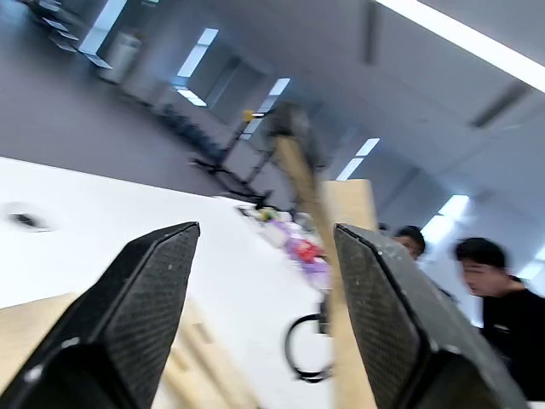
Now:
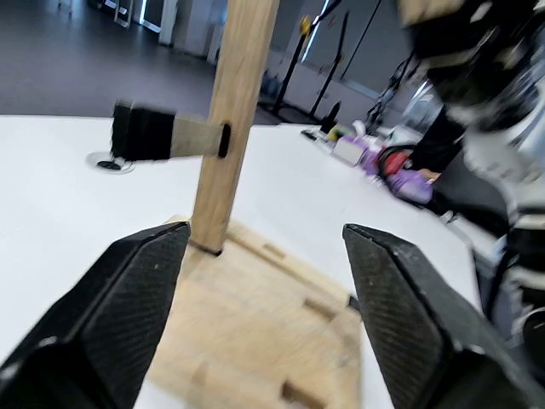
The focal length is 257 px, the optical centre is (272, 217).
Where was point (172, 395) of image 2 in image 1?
out of view
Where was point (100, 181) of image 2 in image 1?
[18, 237]
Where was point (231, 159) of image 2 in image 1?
hidden
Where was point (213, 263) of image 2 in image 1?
hidden
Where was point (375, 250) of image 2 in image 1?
on the gripper
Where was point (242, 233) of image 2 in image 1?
hidden
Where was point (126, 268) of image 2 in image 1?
on the gripper
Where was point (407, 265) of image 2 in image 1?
on the gripper
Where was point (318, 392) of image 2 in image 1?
out of view
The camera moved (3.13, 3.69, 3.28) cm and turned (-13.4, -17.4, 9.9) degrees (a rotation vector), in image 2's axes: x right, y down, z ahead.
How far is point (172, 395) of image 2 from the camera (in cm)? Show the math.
Same point in image 1: out of view, so can't triangulate
Depth ≈ 16.3 cm
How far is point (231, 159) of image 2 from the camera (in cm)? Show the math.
Same point in image 1: hidden, so can't triangulate
Depth ≈ 23.8 cm
